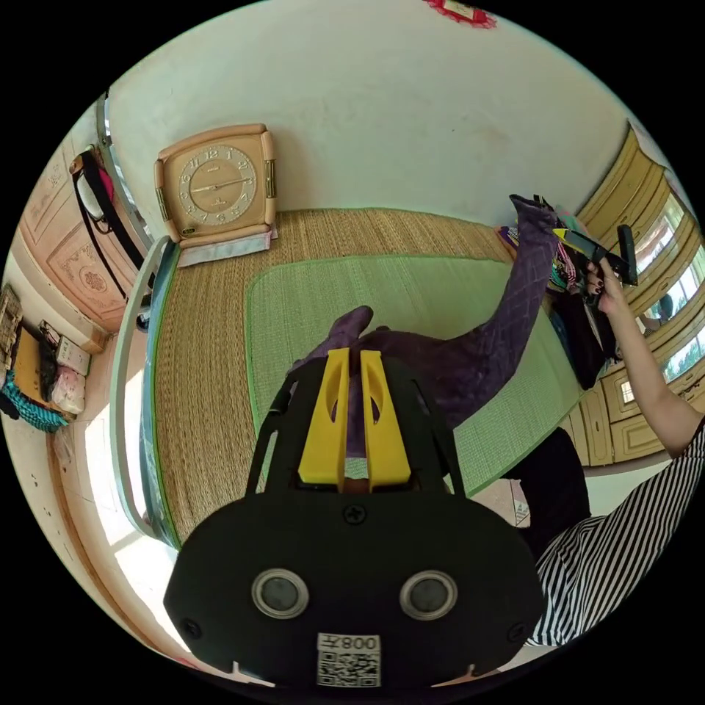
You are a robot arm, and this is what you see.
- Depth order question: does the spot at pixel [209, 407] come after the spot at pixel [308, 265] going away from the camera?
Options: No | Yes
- No
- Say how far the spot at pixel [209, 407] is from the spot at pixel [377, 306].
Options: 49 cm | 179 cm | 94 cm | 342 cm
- 49 cm
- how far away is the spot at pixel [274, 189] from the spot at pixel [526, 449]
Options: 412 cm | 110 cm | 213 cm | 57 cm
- 110 cm
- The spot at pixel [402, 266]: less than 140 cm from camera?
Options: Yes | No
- Yes
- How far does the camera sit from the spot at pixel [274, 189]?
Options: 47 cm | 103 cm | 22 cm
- 47 cm
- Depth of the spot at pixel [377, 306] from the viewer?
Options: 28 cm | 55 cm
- 55 cm
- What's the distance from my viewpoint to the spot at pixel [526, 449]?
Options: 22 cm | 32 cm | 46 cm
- 46 cm
